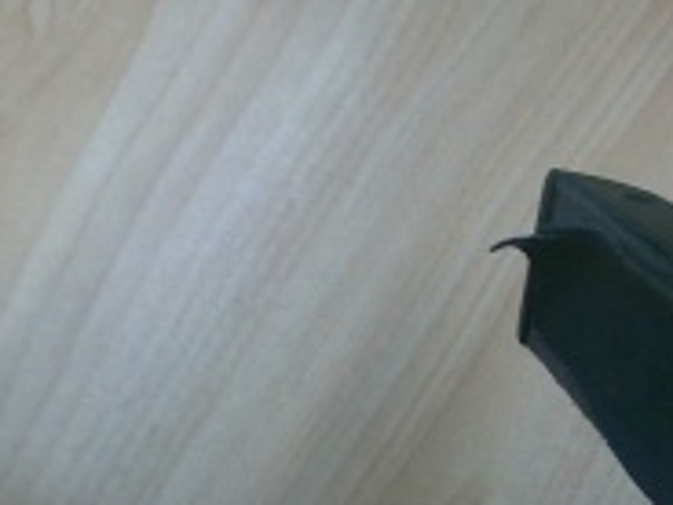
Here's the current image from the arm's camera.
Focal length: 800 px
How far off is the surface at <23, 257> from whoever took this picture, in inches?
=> About 7.0 inches.
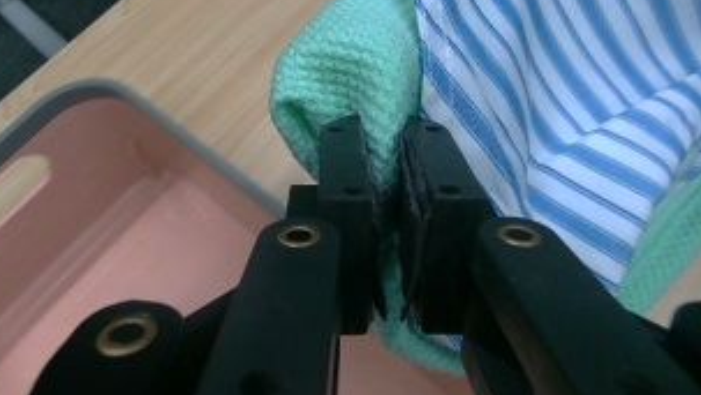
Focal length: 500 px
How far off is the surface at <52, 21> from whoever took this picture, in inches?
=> About 56.1 inches.
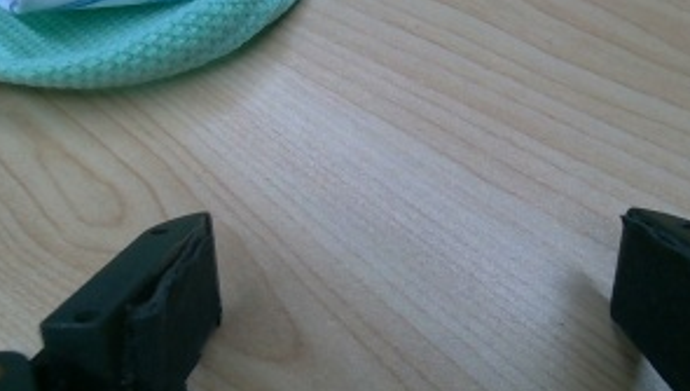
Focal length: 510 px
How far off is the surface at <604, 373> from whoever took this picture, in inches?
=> About 3.7 inches.
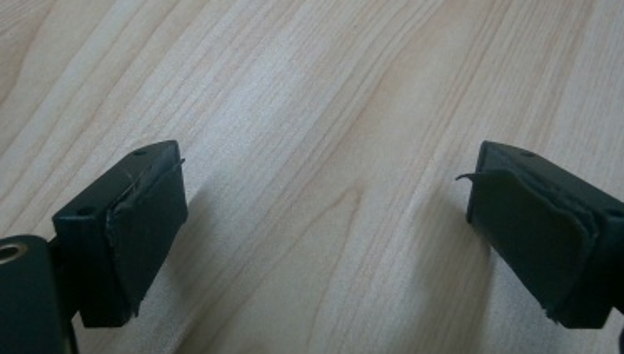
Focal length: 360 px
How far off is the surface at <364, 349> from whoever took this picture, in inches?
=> About 3.6 inches.
